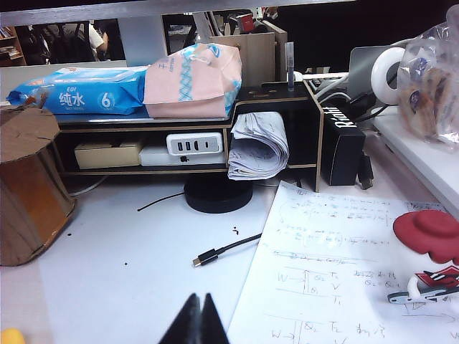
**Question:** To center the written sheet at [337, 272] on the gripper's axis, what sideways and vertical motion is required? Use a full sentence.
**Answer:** The alignment correction needed for the written sheet at [337, 272] in the gripper frame is 110 mm to the right and 177 mm down.

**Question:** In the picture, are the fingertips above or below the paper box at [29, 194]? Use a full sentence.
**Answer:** The fingertips appear below the paper box at [29, 194] in the picture.

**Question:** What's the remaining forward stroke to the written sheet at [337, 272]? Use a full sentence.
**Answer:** Projected onto the approach axis, the distance from the fingertips to the written sheet at [337, 272] comes to 167 mm.

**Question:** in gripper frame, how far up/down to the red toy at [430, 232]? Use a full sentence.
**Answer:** The up/down move of the end effector in its own frame that lines it up with the red toy at [430, 232] is 102 mm down.

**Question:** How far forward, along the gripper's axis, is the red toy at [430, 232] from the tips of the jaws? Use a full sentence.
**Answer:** Measured along the approach axis, the fingertips are short of the red toy at [430, 232] by 144 mm.

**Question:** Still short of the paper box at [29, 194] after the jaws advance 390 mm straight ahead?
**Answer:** nope

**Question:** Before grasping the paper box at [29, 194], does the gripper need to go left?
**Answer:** yep

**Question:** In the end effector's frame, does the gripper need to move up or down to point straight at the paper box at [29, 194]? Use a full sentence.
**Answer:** For pointing at the paper box at [29, 194], the required vertical shift in the gripper's own frame is down.

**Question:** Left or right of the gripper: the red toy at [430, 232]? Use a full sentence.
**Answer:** Relative to my fingers, the red toy at [430, 232] is on my right.

